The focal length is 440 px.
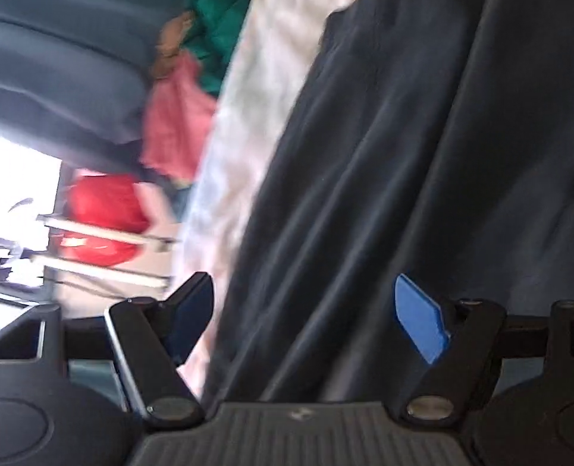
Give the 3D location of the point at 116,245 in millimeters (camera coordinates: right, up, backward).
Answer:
(-496, -44, -1226)

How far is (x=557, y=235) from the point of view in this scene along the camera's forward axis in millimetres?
159

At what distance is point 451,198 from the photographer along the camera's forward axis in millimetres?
199

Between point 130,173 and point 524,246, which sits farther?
point 130,173

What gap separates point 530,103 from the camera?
17.4 centimetres

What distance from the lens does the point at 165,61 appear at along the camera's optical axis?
1.199 metres

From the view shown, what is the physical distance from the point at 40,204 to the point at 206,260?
0.942 m

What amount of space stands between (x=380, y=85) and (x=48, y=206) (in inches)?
46.05

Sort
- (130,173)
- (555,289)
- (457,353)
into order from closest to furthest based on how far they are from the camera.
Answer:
(457,353)
(555,289)
(130,173)

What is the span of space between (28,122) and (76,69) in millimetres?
240

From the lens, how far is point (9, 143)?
133.1 centimetres

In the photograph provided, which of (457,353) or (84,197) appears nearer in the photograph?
(457,353)

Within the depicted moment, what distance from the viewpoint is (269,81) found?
44.4 cm

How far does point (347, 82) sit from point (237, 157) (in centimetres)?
19.3

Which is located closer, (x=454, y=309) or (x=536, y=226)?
(x=454, y=309)

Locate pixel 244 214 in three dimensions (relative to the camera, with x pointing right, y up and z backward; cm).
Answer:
(-4.1, 1.8, -42.6)

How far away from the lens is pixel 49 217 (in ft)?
3.689

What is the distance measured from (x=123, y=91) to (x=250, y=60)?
3.157 ft

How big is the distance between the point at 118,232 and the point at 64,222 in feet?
0.538

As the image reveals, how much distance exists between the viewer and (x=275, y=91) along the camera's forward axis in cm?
42.9

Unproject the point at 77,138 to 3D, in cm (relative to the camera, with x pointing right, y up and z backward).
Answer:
(-68.9, 29.0, -130.9)

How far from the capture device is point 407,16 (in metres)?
0.257

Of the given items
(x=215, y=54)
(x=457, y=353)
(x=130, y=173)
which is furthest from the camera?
(x=130, y=173)
